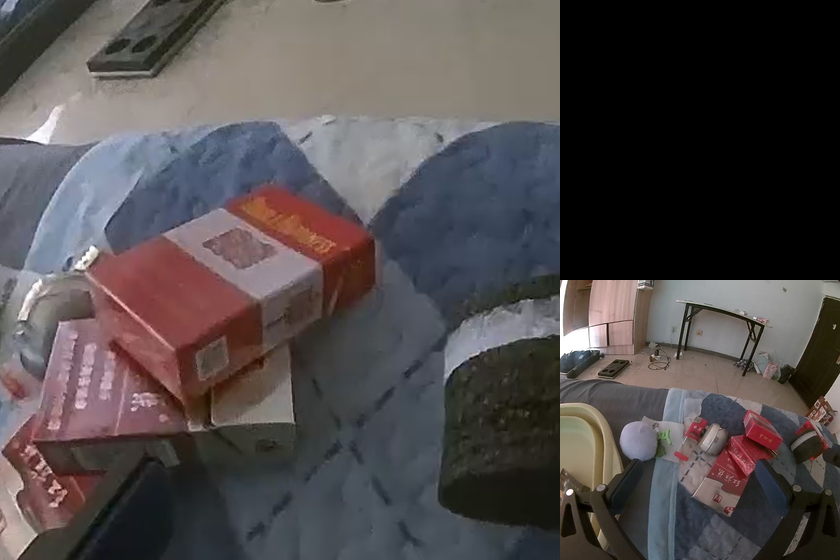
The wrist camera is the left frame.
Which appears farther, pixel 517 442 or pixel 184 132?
pixel 184 132

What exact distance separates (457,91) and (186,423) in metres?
0.960

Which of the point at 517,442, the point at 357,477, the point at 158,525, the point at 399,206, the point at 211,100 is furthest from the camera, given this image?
the point at 211,100

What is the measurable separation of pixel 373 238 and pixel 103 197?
16.9 cm

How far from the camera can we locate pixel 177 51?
1.422 m

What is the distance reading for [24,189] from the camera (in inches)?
16.31

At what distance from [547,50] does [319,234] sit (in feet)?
3.221

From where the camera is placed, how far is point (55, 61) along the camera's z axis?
1.642 meters

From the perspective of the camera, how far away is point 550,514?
0.167m

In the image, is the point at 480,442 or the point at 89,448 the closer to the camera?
the point at 480,442

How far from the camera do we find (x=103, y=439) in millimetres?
222

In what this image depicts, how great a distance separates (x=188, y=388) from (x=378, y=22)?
118.6cm

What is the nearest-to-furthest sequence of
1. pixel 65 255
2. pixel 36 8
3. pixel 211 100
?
1. pixel 65 255
2. pixel 211 100
3. pixel 36 8

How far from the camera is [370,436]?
23.1cm

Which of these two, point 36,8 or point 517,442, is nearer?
point 517,442

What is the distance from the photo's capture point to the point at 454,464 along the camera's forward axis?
15.5 cm

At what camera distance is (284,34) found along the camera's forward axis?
132.2cm

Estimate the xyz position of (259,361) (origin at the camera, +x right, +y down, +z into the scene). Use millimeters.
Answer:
(-7, 29, 235)

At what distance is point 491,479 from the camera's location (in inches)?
5.73

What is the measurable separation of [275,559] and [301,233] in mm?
121

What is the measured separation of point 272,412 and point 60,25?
5.939 feet

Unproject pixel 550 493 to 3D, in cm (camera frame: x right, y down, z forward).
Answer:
(6.6, 5.5, 15.0)

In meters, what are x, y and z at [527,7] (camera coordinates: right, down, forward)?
(0.456, -0.528, 1.132)
